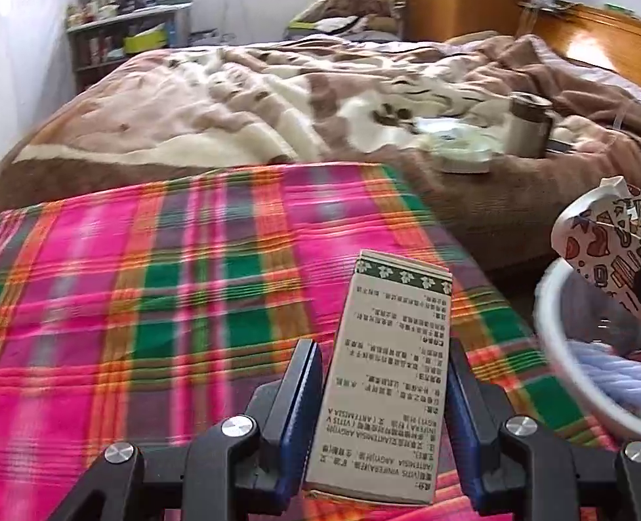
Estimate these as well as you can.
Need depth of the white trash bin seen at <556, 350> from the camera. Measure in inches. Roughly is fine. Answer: Estimated at 10 in.
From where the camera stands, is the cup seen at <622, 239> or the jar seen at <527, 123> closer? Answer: Closer: the cup
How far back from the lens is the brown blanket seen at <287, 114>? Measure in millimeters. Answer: 753 mm, roughly.
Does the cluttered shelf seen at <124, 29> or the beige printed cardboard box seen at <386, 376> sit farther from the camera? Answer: the cluttered shelf
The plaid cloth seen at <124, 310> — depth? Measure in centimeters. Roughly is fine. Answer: 31 cm from the camera.
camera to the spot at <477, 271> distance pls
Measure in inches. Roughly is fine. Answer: Close to 14 in.
